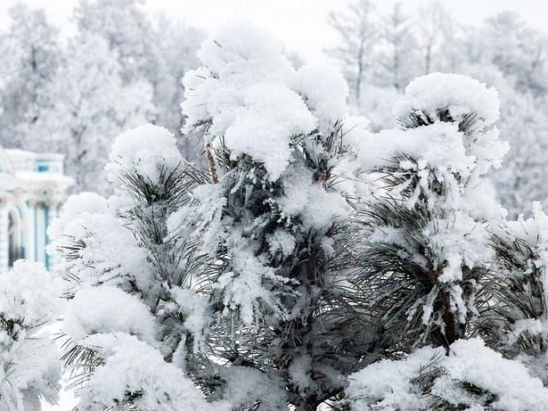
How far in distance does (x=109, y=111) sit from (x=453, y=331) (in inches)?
1450

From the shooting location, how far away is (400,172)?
6.39 feet

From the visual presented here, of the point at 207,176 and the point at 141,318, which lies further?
the point at 207,176

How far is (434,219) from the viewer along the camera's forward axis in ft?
6.22

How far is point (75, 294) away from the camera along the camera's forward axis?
6.59 feet

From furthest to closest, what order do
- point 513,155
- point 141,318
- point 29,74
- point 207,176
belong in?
point 29,74
point 513,155
point 207,176
point 141,318

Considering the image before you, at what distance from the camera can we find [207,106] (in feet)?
6.47

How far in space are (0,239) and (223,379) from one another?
1168 inches

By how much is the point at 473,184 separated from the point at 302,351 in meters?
0.46

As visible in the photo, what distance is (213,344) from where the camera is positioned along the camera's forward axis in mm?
2071

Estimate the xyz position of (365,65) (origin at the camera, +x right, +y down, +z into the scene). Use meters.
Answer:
(3.38, -5.18, 39.61)

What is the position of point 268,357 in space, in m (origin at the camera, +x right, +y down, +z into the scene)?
(-0.01, 0.30, 2.09)

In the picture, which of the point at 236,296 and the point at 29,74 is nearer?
the point at 236,296

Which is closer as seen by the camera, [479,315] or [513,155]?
[479,315]

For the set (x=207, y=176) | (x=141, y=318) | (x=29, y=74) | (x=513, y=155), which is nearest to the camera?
(x=141, y=318)

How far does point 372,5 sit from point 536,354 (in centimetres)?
3851

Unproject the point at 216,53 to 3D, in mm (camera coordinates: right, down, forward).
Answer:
(-108, -290, 2009)

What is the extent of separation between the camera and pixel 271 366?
210cm

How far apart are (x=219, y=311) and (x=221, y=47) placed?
501 millimetres

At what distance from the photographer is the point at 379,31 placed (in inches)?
1560

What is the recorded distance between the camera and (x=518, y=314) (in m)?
1.99

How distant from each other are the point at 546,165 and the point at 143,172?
35106 millimetres

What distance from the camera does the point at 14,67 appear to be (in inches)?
1669
